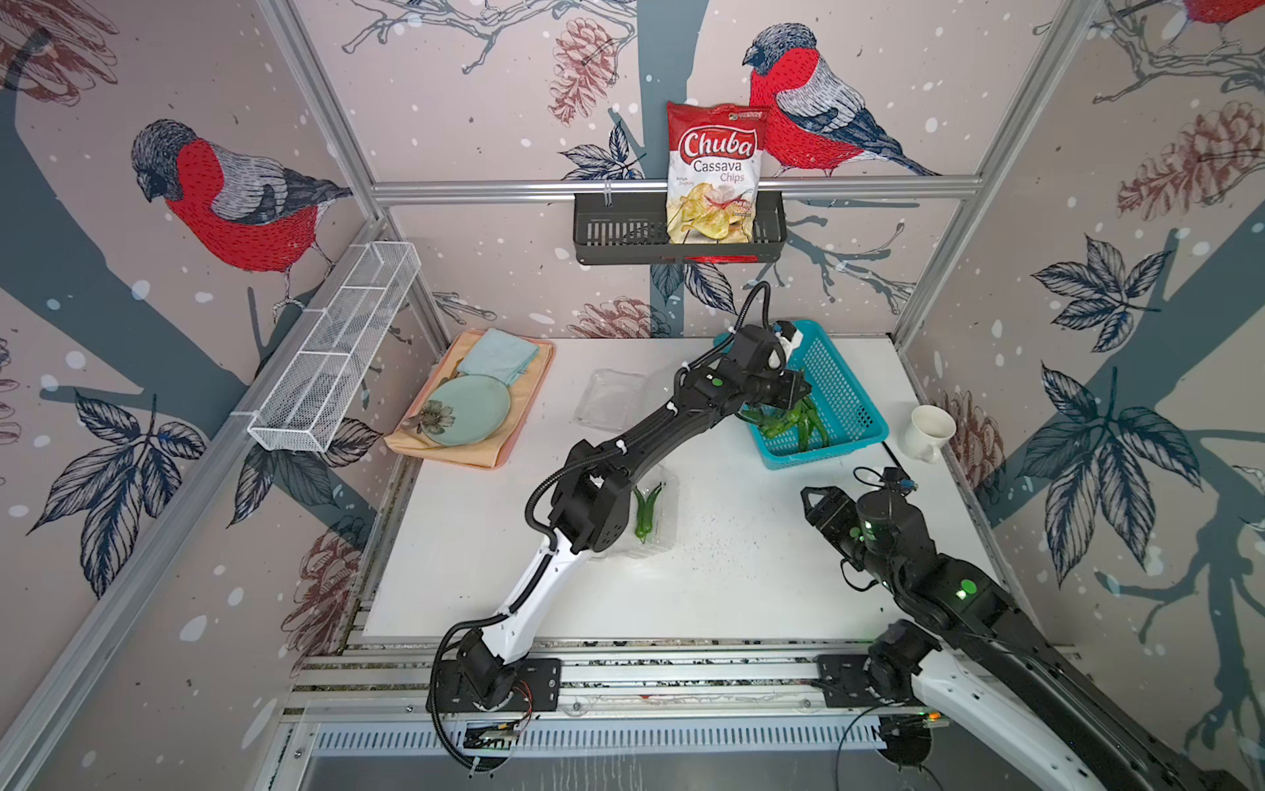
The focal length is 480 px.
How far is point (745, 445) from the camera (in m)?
1.000
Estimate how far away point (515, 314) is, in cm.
121.1
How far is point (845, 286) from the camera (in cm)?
115.7
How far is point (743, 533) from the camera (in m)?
0.904
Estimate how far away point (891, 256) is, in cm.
108.2
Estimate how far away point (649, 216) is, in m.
0.955
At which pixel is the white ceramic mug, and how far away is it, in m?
(929, 426), 0.964 m
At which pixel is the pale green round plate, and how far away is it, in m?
(479, 405), 1.086 m
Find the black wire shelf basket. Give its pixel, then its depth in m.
(607, 232), 0.949 m
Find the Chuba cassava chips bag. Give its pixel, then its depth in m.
(713, 195), 0.874 m
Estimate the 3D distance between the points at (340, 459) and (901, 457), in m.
1.105
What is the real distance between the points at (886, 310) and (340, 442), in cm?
124.7
